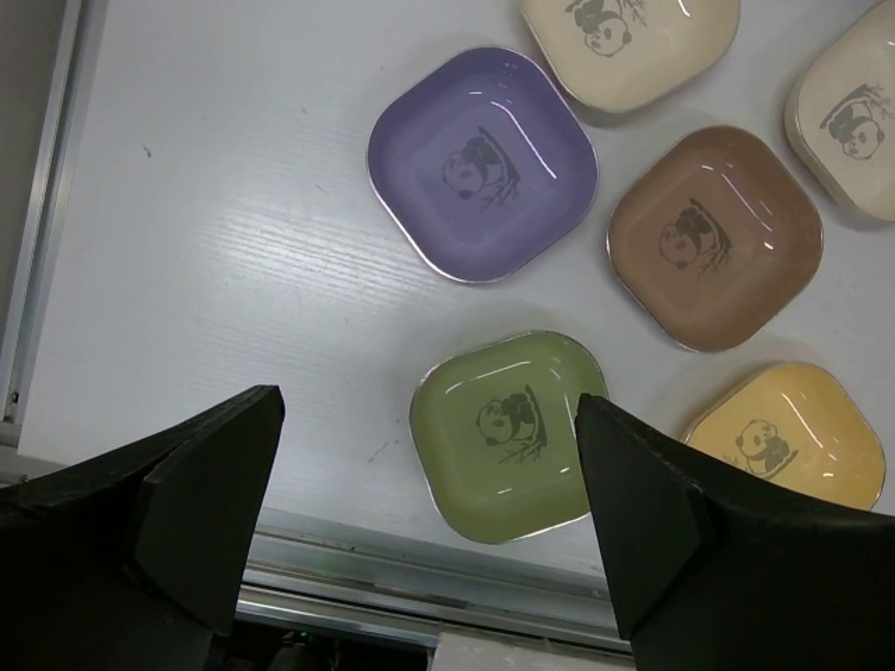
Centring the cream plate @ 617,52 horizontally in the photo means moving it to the left.
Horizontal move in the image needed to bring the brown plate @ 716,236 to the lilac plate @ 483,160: left.
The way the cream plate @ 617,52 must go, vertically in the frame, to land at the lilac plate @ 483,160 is down.
